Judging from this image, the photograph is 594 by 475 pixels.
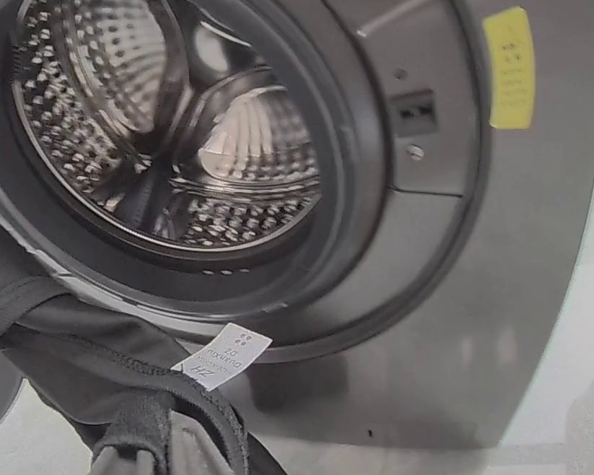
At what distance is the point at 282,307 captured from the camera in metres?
0.32

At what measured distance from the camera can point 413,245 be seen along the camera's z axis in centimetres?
24.9

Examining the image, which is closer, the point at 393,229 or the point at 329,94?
the point at 329,94

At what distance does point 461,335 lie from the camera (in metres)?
0.30

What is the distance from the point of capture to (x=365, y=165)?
0.707 ft

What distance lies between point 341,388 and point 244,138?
359mm

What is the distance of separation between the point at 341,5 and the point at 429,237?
5.63 inches

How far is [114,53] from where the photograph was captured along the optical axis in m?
0.44

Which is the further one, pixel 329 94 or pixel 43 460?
pixel 43 460

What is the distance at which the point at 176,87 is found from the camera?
488 mm

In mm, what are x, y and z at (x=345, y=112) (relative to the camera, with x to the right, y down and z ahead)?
(27, -62, 194)

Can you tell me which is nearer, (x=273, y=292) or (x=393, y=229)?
(x=393, y=229)

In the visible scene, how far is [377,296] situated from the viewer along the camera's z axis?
288 mm

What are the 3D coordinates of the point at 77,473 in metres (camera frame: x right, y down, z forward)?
(-0.349, 0.435, 0.523)

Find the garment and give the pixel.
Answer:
[7,302]

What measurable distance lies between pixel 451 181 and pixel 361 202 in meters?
0.05

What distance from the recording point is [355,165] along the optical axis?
215 millimetres

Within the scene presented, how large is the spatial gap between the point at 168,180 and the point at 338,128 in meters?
0.45
